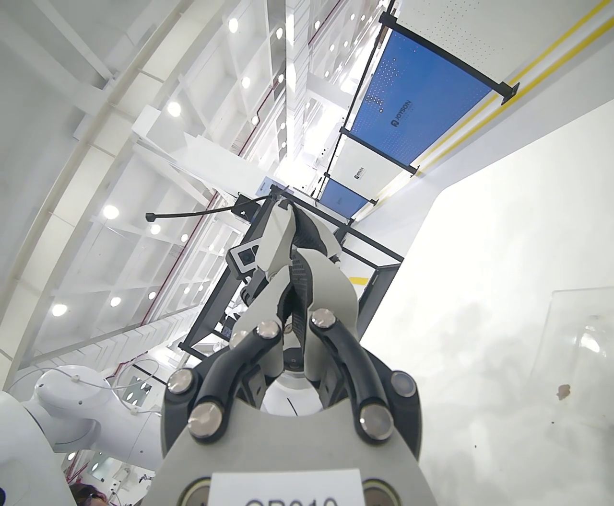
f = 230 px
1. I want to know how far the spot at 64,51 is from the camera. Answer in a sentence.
The distance from the camera to the spot at 64,51 is 64.6 in.
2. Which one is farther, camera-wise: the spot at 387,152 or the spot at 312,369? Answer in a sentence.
Comparing the spot at 387,152 with the spot at 312,369, the object at greater depth is the spot at 387,152.
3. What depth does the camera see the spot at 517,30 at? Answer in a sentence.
The distance from the camera to the spot at 517,30 is 40.1 in.
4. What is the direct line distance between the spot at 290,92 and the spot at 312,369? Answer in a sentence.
The estimated distance from the spot at 312,369 to the spot at 290,92 is 206.0 in.
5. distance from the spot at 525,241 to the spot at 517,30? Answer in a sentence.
Between the spot at 525,241 and the spot at 517,30, the distance is 65.3 in.
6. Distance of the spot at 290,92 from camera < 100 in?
Nope
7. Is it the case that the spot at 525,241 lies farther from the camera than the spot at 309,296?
Yep
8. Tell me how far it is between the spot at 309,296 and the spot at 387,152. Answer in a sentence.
The distance of the spot at 309,296 from the spot at 387,152 is about 125.5 in.
